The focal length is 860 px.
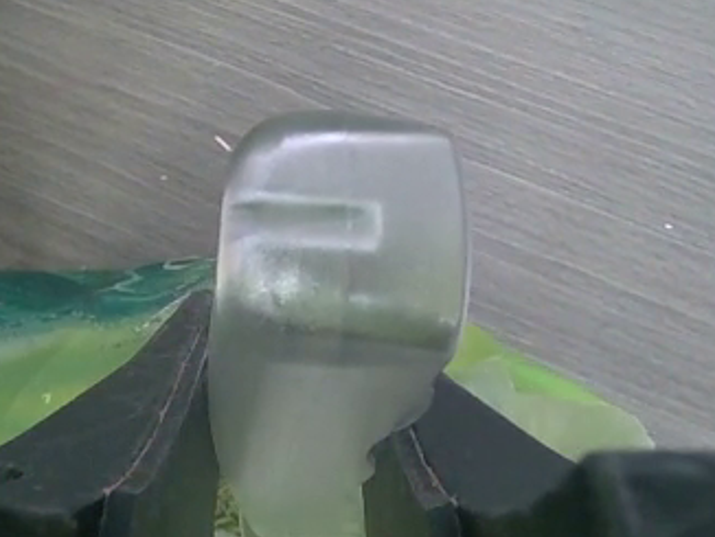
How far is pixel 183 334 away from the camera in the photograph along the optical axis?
0.123 metres

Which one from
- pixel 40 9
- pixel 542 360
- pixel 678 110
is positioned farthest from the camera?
pixel 40 9

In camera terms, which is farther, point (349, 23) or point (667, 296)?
point (349, 23)

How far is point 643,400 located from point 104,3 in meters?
0.327

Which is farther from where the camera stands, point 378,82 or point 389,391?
point 378,82

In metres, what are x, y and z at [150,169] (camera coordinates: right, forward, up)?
(-0.101, 0.411, 0.048)

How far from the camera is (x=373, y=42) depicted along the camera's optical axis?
1.395 feet

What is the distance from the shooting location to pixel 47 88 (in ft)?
1.395

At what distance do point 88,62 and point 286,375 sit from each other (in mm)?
382

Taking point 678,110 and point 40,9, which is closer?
point 678,110

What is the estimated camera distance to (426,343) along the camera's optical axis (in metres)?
0.084

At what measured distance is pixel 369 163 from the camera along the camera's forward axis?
81 mm

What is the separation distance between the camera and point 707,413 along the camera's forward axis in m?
0.371

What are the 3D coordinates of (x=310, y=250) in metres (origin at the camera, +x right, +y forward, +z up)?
(-0.004, 0.080, 0.002)

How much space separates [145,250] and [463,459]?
0.337m

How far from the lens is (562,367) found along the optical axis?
0.378m

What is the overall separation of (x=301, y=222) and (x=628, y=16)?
1.279ft

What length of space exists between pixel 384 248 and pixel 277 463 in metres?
0.036

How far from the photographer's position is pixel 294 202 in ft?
0.261

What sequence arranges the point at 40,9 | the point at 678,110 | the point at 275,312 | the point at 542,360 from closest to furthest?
the point at 275,312 → the point at 542,360 → the point at 678,110 → the point at 40,9

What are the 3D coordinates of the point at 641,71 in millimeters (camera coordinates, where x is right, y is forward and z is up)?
(136, 415, 95)

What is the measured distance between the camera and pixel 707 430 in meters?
0.369
